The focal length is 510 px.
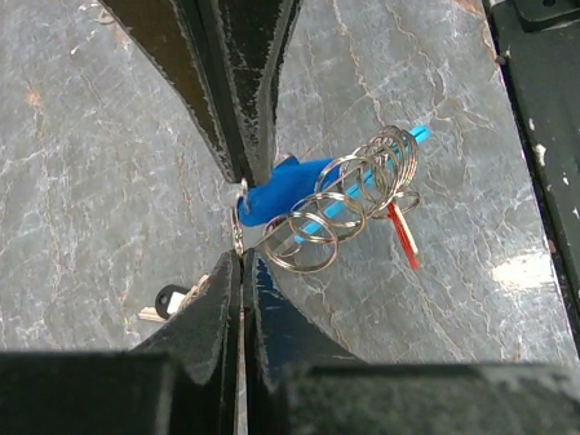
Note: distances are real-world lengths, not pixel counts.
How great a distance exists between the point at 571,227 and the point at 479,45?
4.58 inches

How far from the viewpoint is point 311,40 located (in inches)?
13.46

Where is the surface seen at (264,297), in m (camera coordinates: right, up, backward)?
(-0.006, -0.017, -0.109)

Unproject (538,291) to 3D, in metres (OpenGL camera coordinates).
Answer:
(0.117, -0.035, -0.251)

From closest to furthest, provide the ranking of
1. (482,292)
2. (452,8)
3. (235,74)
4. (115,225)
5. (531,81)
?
(235,74) → (482,292) → (531,81) → (452,8) → (115,225)

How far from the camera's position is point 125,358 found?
33mm

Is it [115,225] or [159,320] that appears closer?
[159,320]

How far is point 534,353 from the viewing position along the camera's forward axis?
244 millimetres

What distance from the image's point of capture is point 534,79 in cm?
27.9

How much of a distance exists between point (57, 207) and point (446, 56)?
298 mm

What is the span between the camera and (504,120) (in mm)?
280

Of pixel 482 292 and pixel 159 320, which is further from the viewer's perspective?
pixel 159 320

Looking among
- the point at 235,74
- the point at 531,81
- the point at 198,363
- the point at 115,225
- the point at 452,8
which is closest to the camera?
the point at 198,363

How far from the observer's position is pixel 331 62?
331 mm

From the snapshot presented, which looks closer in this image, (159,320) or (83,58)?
(159,320)

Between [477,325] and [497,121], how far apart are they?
110 mm

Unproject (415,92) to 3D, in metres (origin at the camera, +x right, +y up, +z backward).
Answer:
(0.074, 0.074, -0.304)

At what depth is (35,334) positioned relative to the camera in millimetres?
352

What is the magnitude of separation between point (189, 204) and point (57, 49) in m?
0.229

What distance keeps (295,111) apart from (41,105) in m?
0.244

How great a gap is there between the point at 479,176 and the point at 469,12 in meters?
0.106

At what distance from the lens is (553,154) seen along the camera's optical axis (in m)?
0.265

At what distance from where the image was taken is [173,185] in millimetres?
348
